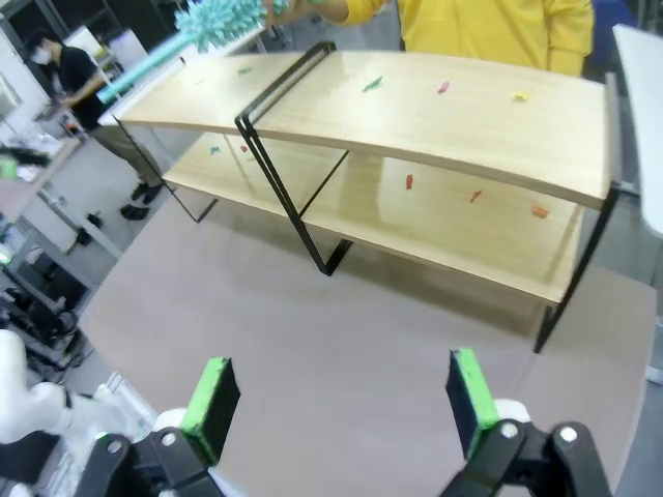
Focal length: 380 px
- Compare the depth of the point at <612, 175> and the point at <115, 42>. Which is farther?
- The point at <115, 42>
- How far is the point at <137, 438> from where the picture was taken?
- 0.744 metres
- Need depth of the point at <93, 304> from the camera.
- 0.852 metres
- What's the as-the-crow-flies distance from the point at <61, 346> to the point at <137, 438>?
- 1.636 metres
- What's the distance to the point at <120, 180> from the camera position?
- 2.828 metres
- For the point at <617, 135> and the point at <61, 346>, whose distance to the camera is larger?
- The point at <61, 346>
